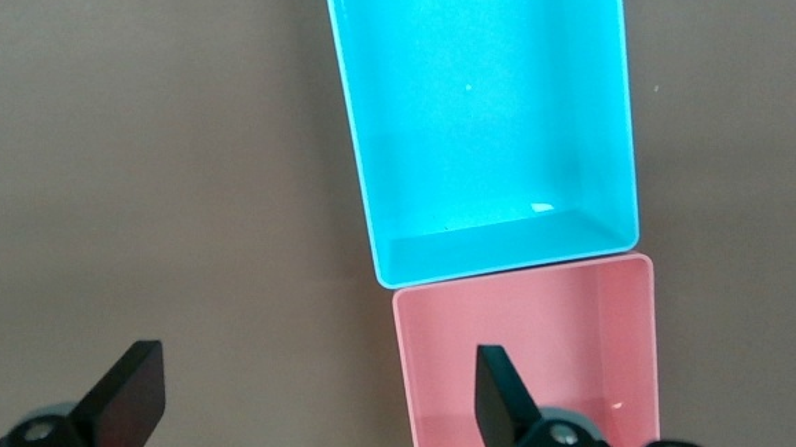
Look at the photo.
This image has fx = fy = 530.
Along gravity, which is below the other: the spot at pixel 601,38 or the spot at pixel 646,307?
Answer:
the spot at pixel 601,38
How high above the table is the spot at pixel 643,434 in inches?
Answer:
3.0 in
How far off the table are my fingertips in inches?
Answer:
16.2 in
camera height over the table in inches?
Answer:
22.1 in
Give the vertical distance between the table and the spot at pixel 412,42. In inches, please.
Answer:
0.0 in
